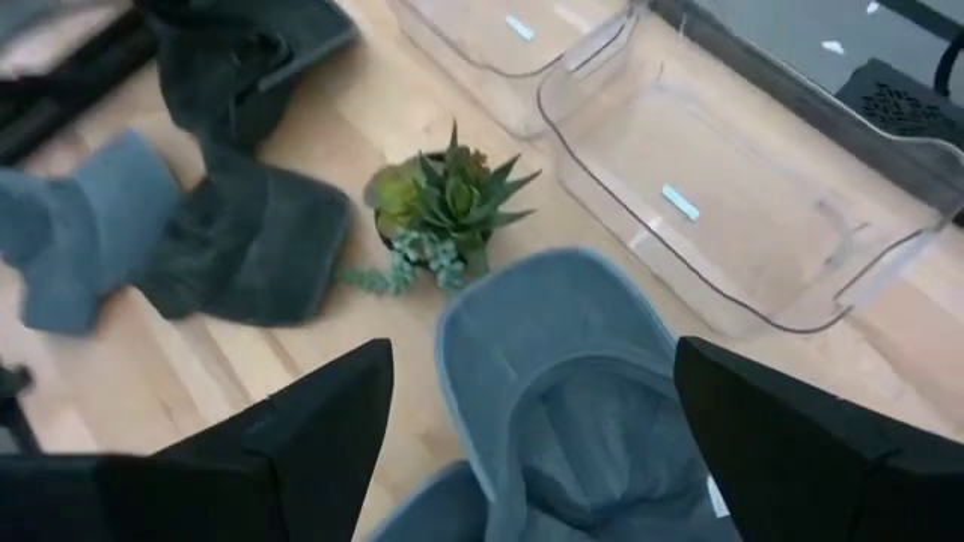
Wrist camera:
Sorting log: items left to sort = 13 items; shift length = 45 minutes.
In this image, how far are the gripper's fingertips from the small potted succulent at pixel (442, 204)? I need it in inches. Digits only. 10.2
Compute the lateral displacement of the grey-blue cap at pixel (580, 383) from the center of the fingertips. I need it in inches. 2.5 right
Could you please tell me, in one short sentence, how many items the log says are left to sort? The log says 13 items are left to sort.
Does the hand have to go higher or lower in its camera image to point at the grey-blue cap at pixel (580, 383)? down
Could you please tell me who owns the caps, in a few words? Can't tell from the photo
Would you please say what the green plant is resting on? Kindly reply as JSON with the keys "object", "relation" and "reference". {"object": "green plant", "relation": "on", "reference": "table"}
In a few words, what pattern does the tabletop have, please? Light wood grain
